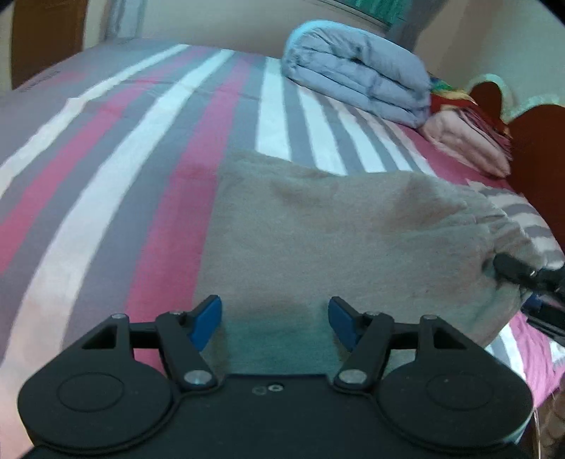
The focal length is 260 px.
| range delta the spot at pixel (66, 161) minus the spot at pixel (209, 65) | -0.407 m |
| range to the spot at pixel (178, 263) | 0.224 m |
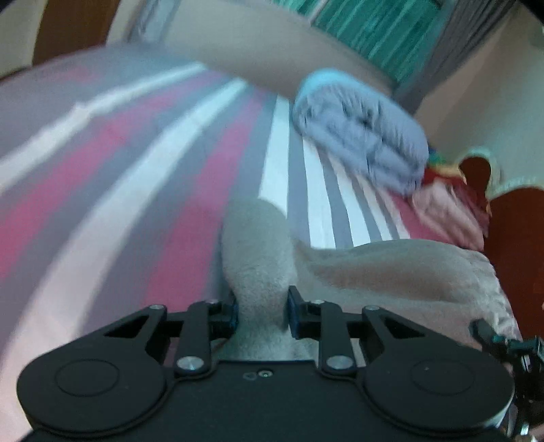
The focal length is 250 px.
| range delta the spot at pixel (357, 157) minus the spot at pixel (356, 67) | -0.471 m |
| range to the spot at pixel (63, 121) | 0.290 m |
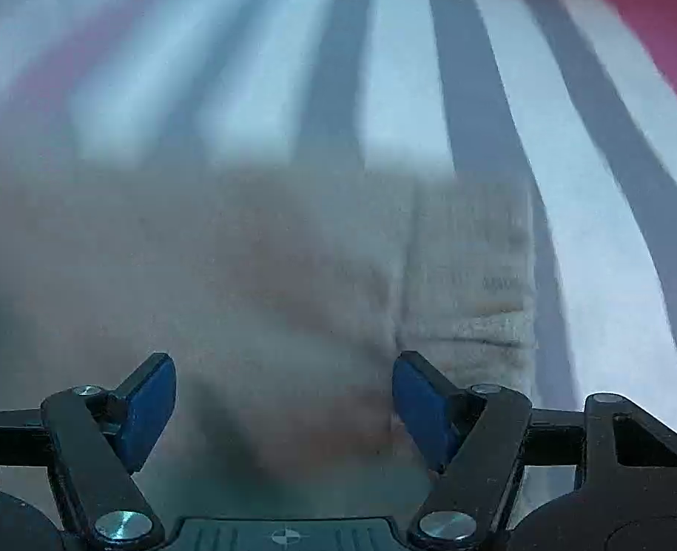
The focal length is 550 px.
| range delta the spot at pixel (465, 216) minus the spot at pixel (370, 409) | 0.077 m |
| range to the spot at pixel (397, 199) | 0.292 m |
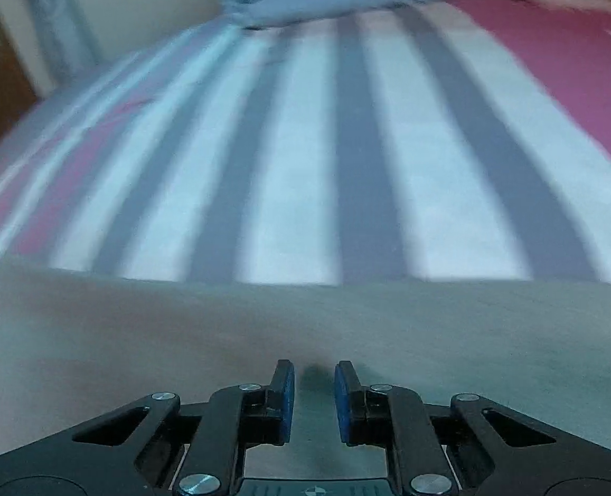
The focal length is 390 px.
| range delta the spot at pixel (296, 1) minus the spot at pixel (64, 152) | 0.125 m |
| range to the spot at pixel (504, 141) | 0.230 m |
